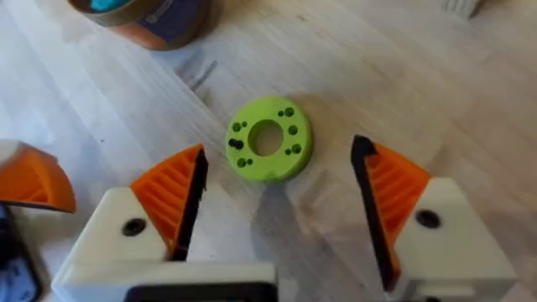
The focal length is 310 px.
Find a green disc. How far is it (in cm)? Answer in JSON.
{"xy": [271, 110], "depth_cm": 32.7}
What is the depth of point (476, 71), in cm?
30.1
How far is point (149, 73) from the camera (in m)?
0.41
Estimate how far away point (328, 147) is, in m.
0.32
